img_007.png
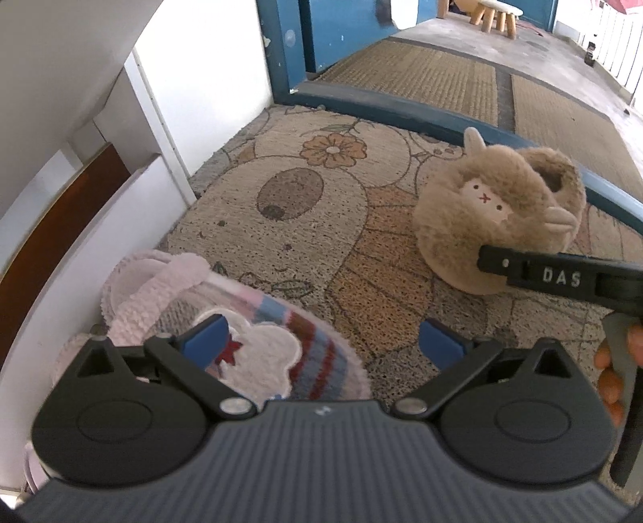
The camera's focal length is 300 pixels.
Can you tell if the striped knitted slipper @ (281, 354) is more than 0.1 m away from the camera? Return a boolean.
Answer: True
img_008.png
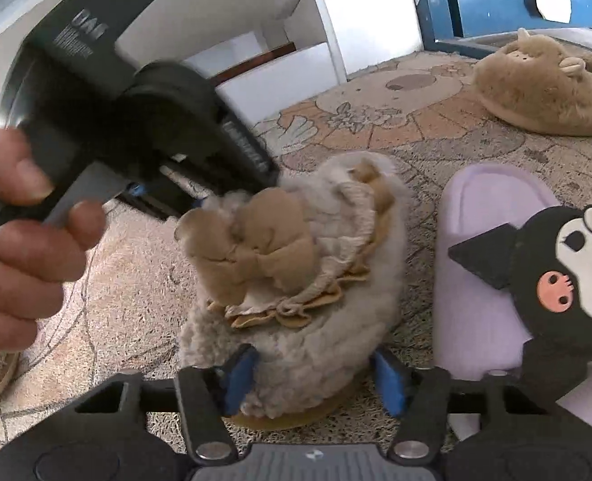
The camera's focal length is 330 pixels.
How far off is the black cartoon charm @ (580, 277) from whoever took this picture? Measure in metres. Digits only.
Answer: 0.095
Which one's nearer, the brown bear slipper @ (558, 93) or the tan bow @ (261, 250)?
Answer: tan bow
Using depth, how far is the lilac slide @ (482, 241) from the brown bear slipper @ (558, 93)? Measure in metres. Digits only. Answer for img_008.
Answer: 0.246
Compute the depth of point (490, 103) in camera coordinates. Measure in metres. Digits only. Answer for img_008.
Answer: 0.296
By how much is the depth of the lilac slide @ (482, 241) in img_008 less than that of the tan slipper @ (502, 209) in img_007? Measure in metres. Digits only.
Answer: 0.074
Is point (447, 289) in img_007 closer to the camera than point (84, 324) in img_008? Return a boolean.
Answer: True
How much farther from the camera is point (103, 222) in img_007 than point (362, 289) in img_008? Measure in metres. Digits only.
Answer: 0.082
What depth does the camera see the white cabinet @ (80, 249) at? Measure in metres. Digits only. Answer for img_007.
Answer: 0.209
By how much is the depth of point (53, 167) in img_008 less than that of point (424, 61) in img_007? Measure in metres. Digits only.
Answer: 0.556
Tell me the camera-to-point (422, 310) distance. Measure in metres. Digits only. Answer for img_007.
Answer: 0.244
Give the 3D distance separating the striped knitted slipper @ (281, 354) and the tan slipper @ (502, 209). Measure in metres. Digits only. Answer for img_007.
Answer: 0.193
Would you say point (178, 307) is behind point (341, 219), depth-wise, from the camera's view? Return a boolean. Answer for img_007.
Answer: False
